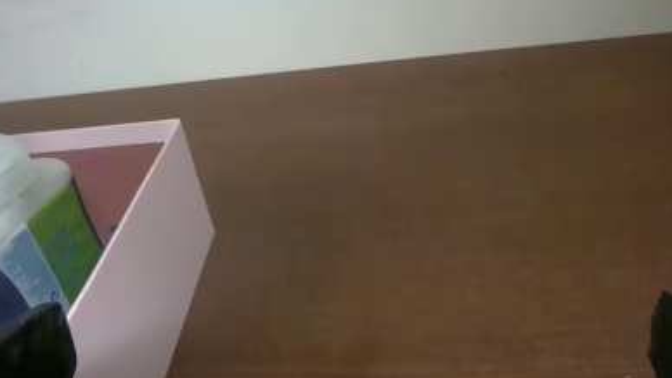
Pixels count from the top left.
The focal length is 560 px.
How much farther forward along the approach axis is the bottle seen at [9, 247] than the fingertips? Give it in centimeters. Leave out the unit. 13.7
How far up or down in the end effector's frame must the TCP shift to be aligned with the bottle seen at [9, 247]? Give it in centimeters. 8.6 down
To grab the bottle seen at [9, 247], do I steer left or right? left
